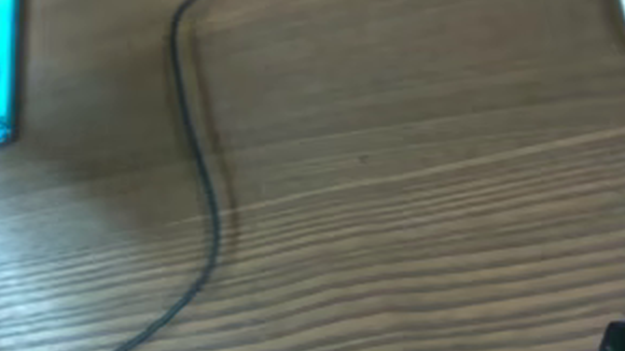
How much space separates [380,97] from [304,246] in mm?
96

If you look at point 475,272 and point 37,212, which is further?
point 37,212

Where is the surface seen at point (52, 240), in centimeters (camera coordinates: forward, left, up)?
(43.3, 16.3, -4.0)

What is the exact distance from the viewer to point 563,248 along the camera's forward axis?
36.8 centimetres

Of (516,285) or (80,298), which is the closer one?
(516,285)

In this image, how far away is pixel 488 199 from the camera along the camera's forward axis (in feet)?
1.254

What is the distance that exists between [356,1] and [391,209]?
0.132 m

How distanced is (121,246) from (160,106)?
9.0 cm

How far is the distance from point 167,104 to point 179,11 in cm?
6.5

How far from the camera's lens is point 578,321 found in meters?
0.360

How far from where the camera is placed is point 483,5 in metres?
0.409

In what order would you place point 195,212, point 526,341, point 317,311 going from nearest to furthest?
point 526,341
point 317,311
point 195,212

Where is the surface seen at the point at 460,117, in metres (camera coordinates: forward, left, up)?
(0.396, -0.081, 0.033)

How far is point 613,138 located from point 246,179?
200 mm

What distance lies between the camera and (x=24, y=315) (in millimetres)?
424

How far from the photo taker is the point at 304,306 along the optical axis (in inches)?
15.32

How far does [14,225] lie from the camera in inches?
17.36

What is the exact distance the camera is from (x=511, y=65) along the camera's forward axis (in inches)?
15.61

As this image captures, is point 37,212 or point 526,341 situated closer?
point 526,341

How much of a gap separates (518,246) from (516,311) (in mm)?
32

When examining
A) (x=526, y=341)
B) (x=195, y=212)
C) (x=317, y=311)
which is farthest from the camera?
(x=195, y=212)

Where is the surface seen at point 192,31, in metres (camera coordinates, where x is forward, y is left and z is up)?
(0.448, 0.079, 0.095)

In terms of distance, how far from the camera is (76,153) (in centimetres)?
44.4
